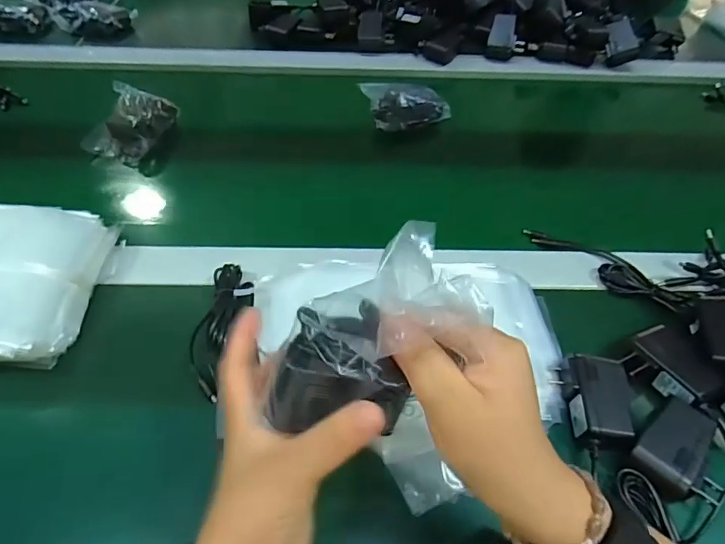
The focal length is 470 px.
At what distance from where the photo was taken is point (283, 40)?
2.693 ft

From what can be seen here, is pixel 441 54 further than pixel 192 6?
No

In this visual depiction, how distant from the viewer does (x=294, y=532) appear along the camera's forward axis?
0.749 feet

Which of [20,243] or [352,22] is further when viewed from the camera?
[352,22]

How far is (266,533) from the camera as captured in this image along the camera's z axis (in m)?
0.219

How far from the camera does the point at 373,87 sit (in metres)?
0.662

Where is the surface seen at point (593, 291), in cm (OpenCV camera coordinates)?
(23.6, 2.0, 48.0)

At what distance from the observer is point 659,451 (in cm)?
33.9

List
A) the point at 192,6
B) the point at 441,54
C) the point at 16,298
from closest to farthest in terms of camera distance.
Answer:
1. the point at 16,298
2. the point at 441,54
3. the point at 192,6

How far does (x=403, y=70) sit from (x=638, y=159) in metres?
0.509

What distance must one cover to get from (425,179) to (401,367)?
0.452m

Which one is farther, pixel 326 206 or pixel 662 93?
pixel 662 93

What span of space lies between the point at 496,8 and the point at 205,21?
689 mm

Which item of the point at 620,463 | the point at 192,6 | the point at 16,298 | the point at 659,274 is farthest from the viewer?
the point at 192,6

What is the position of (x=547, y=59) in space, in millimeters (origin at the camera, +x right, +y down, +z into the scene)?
(320, -368, 811)

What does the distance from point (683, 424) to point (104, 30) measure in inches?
38.58

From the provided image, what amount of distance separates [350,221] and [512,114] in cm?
51.6

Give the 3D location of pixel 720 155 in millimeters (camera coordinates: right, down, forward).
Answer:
(603, -196, 790)

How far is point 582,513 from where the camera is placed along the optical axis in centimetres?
21.7

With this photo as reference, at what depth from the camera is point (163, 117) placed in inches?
25.12

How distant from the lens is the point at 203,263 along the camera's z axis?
1.685 ft

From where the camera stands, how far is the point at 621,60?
0.781 m

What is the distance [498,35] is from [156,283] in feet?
2.220
